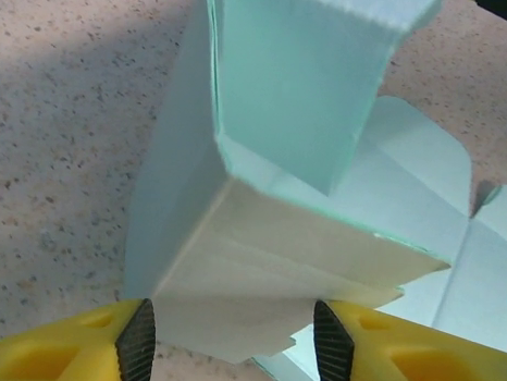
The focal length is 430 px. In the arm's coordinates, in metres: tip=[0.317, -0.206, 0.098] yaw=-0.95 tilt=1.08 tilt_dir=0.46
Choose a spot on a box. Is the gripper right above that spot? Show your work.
Box: at (295, 91)
Spot straight below the gripper: (172, 375)
Error right in the image ≈ 0.003 m
Error up in the image ≈ 0.041 m
Image right, in the arm's axes = (cos(yaw), sin(yaw)) = (cos(-0.95), sin(-0.95)) = (0.582, -0.813)
Image up, in the arm's axes = (-sin(yaw), cos(yaw)) = (0.813, 0.582)
Move = error right · image right + error up · image up = 0.003 · (0.582, -0.813) + 0.041 · (0.813, 0.582) = (0.035, 0.021) m
Target = tip + move = (0.317, -0.206) + (0.035, 0.021) = (0.352, -0.185) m
Distance to move = √(0.035² + 0.021²) = 0.041 m
Lined up (within 0.02 m)? 0.041 ≥ 0.02, so no
